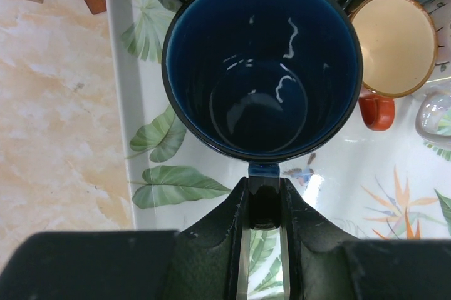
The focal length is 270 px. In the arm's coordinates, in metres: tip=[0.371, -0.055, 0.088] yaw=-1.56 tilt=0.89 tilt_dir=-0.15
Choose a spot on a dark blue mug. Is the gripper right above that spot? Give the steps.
Dark blue mug: at (262, 59)
Spot straight below the gripper: (265, 185)
Offset right in the picture: about -0.002 m
Offset up in the picture: about 0.069 m
Picture right, in the arm's axes = (cos(yaw), sin(yaw)) = (cos(-1.56), sin(-1.56)) = (0.011, -1.000)
Picture up, in the arm's axes = (-sin(yaw), cos(yaw)) = (1.000, 0.011)
Move = offset right * picture right + offset up * picture up = -0.002 * (0.011, -1.000) + 0.069 * (1.000, 0.011) = (0.069, 0.003) m
New position = tip + move = (0.371, -0.055) + (0.069, 0.003) = (0.440, -0.052) m
Distance to move = sqrt(0.069^2 + 0.003^2) = 0.069 m
Lined up (within 0.02 m)? 0.069 >= 0.02, so no
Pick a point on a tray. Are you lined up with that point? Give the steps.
Tray: at (379, 181)
Spot straight below the gripper: (265, 185)
Offset right in the picture: about 0.113 m
Offset up in the picture: about -0.007 m
Picture right, in the arm's axes = (cos(yaw), sin(yaw)) = (cos(-1.56), sin(-1.56)) = (0.011, -1.000)
Picture up, in the arm's axes = (-sin(yaw), cos(yaw)) = (1.000, 0.011)
Move = offset right * picture right + offset up * picture up = 0.113 * (0.011, -1.000) + (-0.007) * (1.000, 0.011) = (-0.006, -0.113) m
New position = tip + move = (0.371, -0.055) + (-0.006, -0.113) = (0.365, -0.168) m
Distance to move = sqrt((-0.006)^2 + (-0.113)^2) = 0.113 m
Lined up (within 0.02 m)? 0.113 >= 0.02, so no
